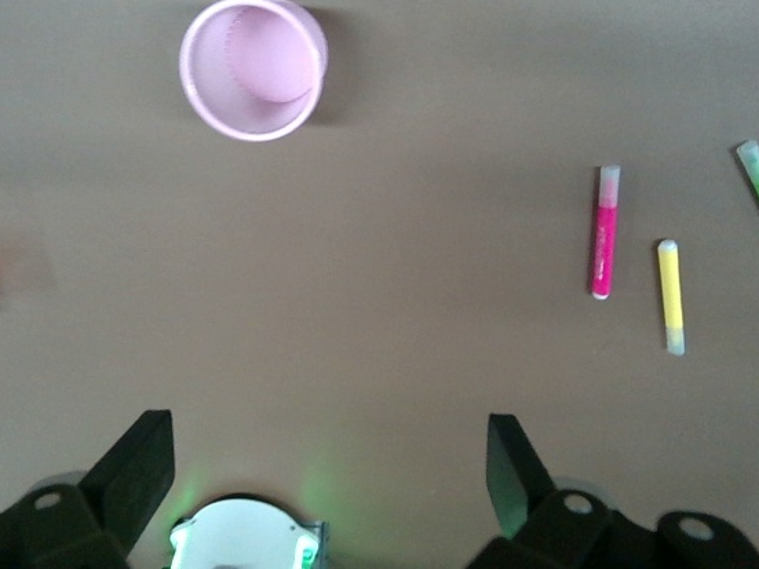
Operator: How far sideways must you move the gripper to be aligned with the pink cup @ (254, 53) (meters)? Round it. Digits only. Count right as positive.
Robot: -0.08
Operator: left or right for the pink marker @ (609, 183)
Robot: right
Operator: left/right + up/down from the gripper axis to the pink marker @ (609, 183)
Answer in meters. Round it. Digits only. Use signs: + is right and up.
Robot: [0.22, 0.09]
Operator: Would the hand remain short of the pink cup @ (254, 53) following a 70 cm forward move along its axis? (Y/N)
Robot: N
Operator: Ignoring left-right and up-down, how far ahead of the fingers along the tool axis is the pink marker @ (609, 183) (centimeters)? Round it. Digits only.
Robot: 31
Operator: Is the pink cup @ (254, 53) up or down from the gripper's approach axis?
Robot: up
